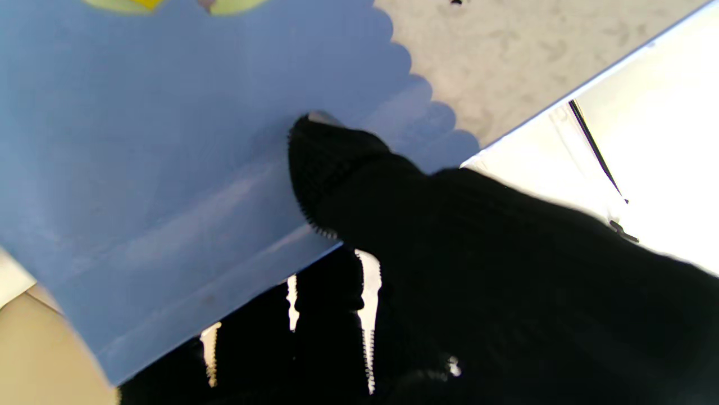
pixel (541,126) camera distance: 95cm
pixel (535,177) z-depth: 86cm
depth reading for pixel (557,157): 98cm
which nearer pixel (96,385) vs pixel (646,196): pixel (96,385)
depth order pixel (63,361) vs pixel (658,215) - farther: pixel (658,215)
